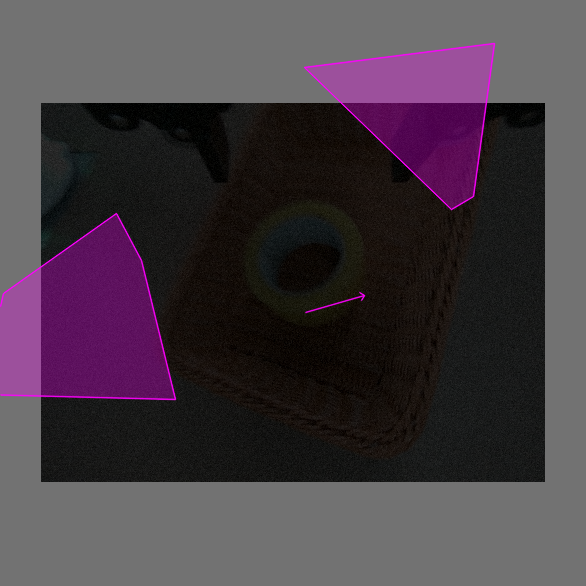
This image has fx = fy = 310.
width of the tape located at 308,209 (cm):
11.0
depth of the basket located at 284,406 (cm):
23.0
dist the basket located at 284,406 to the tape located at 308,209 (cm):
17.6
